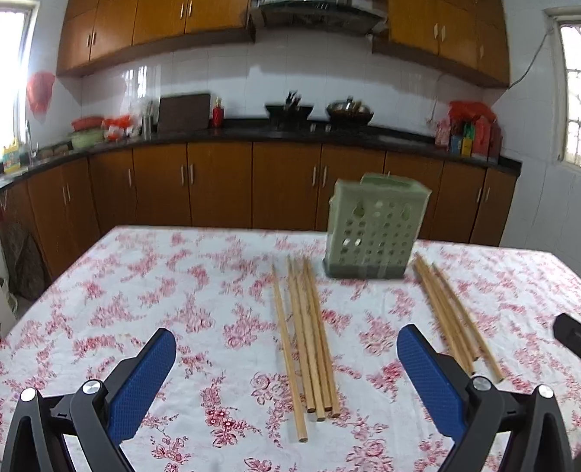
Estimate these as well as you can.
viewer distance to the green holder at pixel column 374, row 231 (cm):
35.4
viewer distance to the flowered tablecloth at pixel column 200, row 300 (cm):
31.8
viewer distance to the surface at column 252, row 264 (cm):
40.5
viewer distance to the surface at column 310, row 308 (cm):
31.3
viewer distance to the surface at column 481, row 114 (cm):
154.6
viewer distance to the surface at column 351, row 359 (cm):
24.8
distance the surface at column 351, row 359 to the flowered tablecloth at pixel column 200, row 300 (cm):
19.5
